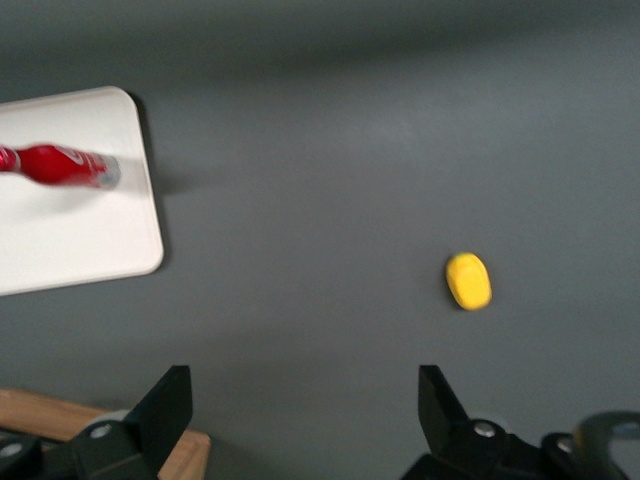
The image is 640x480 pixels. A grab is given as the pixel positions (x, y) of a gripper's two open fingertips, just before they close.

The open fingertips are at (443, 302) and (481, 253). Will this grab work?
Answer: Yes

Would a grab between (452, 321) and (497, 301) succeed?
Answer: No

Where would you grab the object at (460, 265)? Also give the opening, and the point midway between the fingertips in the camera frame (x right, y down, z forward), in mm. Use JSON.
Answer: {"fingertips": [[441, 287], [488, 271]], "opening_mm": 71, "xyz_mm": [200, 56, 548]}

